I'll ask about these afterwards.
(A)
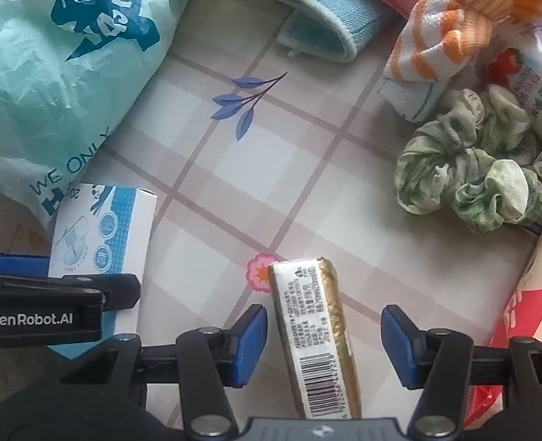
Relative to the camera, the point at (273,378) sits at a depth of 0.213 meters.
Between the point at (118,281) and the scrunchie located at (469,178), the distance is 0.198 meters.
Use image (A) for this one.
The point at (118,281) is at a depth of 0.208 meters.
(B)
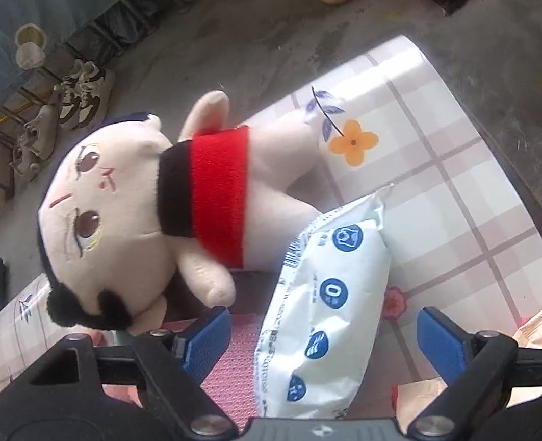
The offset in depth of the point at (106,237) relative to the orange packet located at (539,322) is 0.053 meters.
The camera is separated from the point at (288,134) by 0.253 meters.
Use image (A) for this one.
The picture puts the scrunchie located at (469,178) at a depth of 0.169 meters.
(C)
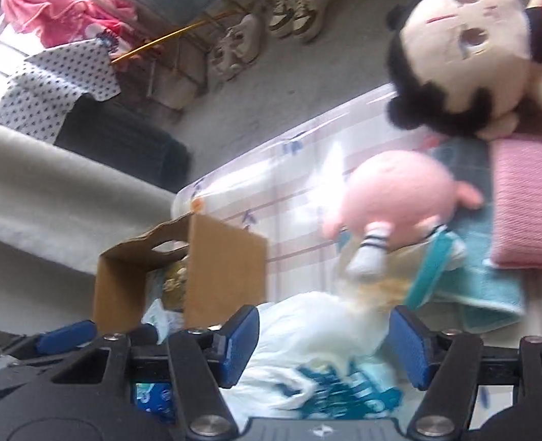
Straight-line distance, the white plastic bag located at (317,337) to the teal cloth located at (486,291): 0.137 meters.
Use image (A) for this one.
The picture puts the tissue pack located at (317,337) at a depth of 0.163 meters.
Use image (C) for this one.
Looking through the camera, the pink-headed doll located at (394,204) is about 0.285 meters away.
